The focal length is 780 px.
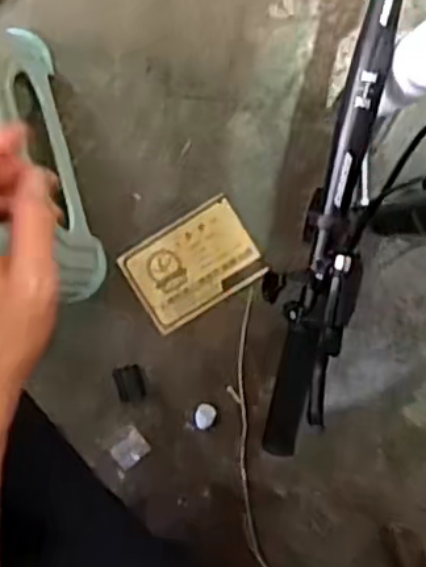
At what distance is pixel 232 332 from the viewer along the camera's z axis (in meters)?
0.813

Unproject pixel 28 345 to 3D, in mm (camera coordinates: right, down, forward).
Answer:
(-101, 34, 420)

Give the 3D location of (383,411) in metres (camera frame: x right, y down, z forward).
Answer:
(0.179, 0.135, 0.829)

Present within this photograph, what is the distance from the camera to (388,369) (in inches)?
32.42

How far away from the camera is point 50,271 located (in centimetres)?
42.3

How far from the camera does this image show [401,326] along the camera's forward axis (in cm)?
81.8

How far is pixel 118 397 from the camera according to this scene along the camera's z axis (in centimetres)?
81.8

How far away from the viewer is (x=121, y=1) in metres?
0.775

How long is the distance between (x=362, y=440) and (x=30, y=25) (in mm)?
550

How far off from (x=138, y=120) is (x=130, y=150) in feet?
0.104

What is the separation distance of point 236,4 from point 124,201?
8.97 inches

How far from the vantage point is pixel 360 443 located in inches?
32.70

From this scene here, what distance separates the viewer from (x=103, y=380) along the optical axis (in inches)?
32.30

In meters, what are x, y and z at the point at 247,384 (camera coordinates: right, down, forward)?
(0.036, 0.107, 0.819)

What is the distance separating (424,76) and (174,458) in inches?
17.80

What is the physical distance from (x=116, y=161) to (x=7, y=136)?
37.9 cm

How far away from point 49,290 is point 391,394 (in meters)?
0.504

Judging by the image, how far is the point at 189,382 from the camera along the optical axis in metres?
0.819
